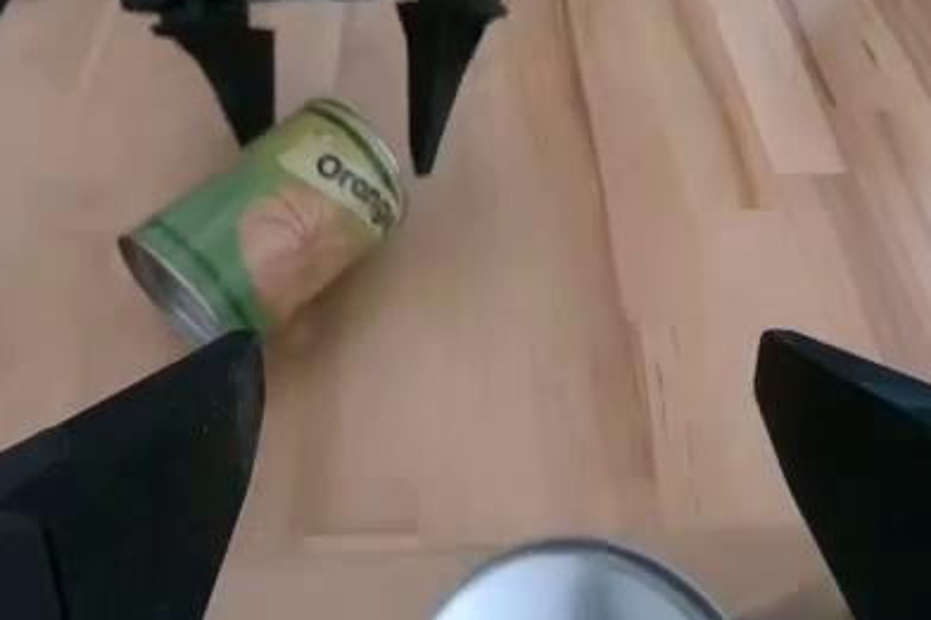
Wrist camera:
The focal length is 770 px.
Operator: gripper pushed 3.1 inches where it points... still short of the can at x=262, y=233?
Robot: Yes.
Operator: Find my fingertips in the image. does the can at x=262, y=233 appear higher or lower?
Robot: Higher.
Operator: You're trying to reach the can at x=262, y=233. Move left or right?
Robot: left
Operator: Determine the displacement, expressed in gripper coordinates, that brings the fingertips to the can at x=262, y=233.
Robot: Left by 3.1 inches, then down by 1.8 inches, then forward by 6.6 inches.
